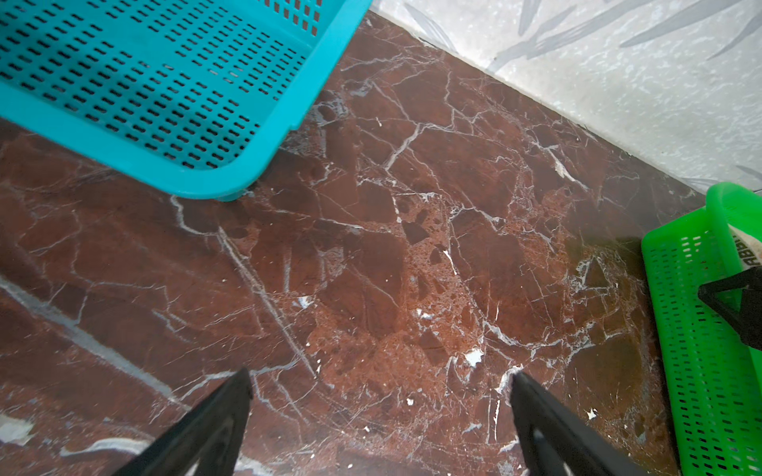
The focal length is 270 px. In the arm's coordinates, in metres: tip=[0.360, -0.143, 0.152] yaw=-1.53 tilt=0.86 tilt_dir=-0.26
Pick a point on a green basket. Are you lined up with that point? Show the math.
Green basket: at (689, 250)
Spot straight below the gripper: (321, 361)
Gap right in the image ~ 0.430 m
Gap up in the image ~ 0.109 m
Image right, in the arm's axes = (cos(yaw), sin(yaw)) = (cos(-1.53), sin(-1.53)) = (0.041, -0.999)
Image up, in the arm's axes = (-sin(yaw), cos(yaw)) = (0.999, 0.041)
Move = gap right * image right + gap up * image up = 0.430 * (0.041, -0.999) + 0.109 * (0.999, 0.041) = (0.127, -0.425) m
Goal = tip + move = (0.360, -0.143) + (0.127, -0.425) = (0.487, -0.568) m
Distance to move = sqrt(0.127**2 + (-0.425)**2) = 0.444 m
Lined up (within 0.02 m)? 0.444 >= 0.02, so no
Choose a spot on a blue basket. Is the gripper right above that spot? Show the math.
Blue basket: at (173, 88)
Spot straight below the gripper: (321, 361)
Gap right in the image ~ -0.146 m
Gap up in the image ~ 0.216 m
Image right, in the arm's axes = (cos(yaw), sin(yaw)) = (cos(-1.53), sin(-1.53)) = (0.041, -0.999)
Image up, in the arm's axes = (-sin(yaw), cos(yaw)) = (0.999, 0.041)
Move = gap right * image right + gap up * image up = -0.146 * (0.041, -0.999) + 0.216 * (0.999, 0.041) = (0.210, 0.155) m
Goal = tip + move = (0.360, -0.143) + (0.210, 0.155) = (0.570, 0.012) m
Distance to move = sqrt(0.210**2 + 0.155**2) = 0.261 m
Lined up (within 0.02 m)? 0.261 >= 0.02, so no
